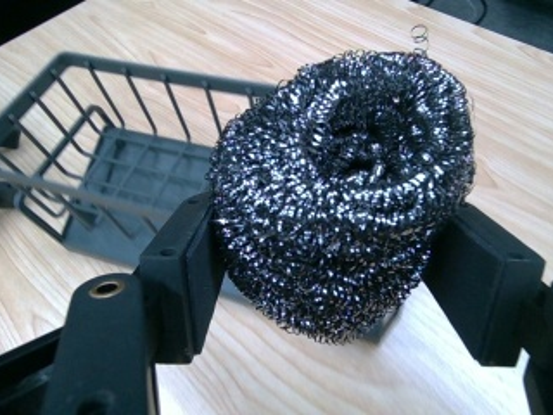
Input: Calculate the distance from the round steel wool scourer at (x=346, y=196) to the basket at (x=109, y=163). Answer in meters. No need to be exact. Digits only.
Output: 0.25
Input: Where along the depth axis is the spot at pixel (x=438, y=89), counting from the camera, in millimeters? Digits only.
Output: 76
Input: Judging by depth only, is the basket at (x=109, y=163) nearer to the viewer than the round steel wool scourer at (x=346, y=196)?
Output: nope
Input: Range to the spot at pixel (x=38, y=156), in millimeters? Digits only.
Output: 338
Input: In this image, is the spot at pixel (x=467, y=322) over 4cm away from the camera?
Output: yep
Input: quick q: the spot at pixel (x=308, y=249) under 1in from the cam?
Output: nope
